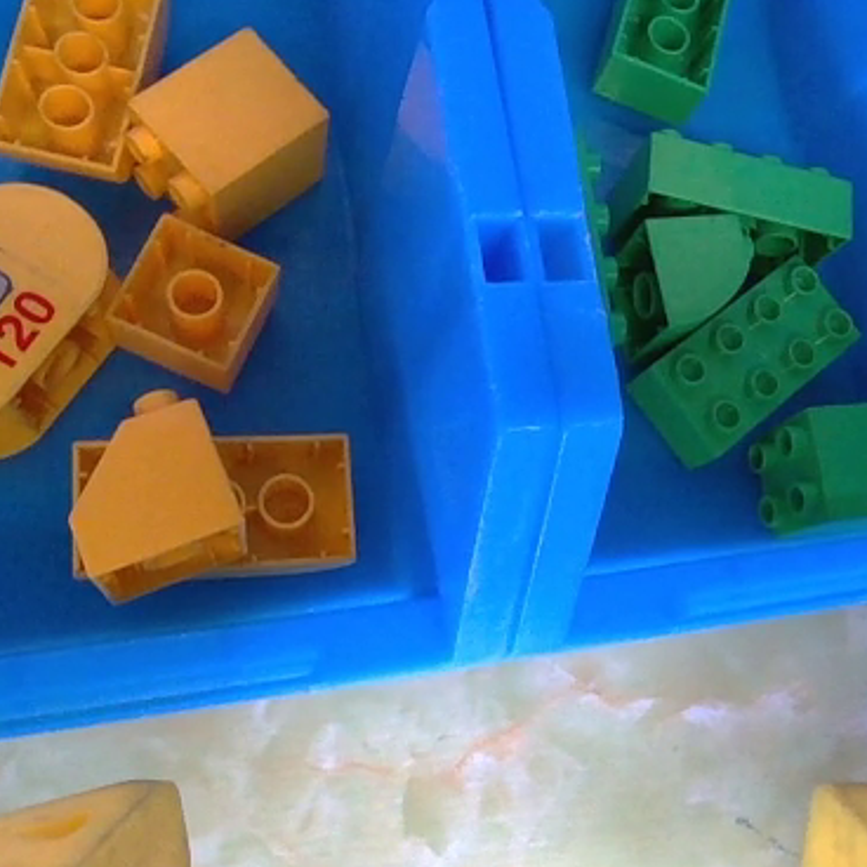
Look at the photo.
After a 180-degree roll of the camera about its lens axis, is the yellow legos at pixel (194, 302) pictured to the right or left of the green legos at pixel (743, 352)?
right

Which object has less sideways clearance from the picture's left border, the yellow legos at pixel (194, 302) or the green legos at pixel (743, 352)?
the yellow legos

